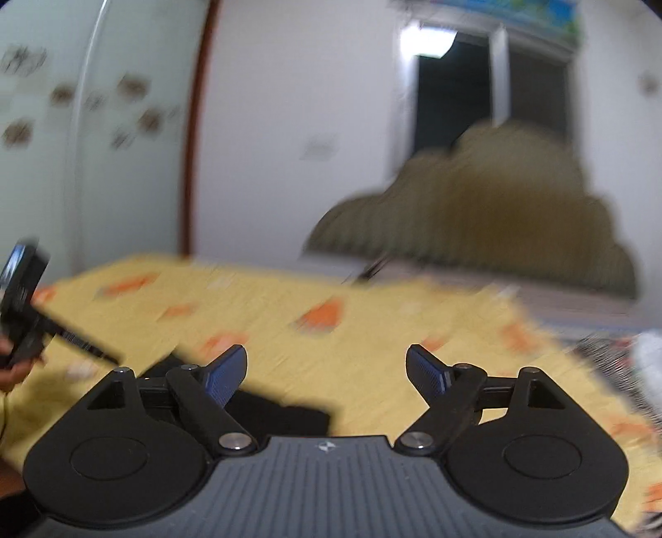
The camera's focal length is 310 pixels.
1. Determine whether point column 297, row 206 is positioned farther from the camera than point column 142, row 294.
Yep
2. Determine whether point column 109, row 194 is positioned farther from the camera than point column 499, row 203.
Nope
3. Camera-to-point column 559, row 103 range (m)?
1.22
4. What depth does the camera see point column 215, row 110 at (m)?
1.52
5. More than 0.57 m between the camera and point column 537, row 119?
Yep
